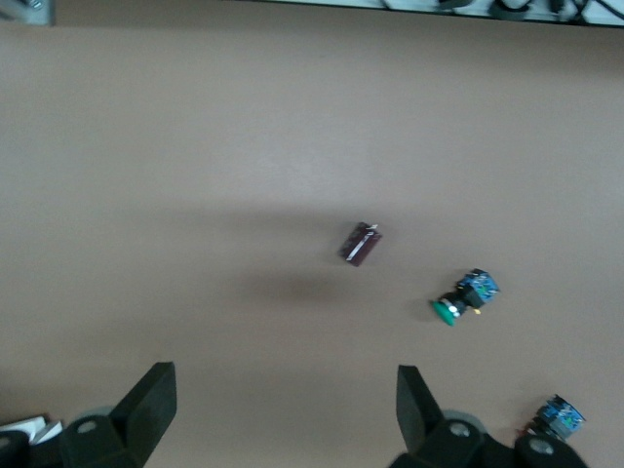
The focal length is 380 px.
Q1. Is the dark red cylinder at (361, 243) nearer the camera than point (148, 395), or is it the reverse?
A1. Point (148, 395).

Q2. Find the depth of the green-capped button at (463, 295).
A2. 47.7 cm.

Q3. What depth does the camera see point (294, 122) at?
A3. 46.9 cm.

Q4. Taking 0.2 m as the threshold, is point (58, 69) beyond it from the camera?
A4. Yes.

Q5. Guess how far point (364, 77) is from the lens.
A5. 46.3 cm.

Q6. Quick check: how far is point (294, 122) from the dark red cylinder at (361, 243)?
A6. 17.1 cm.

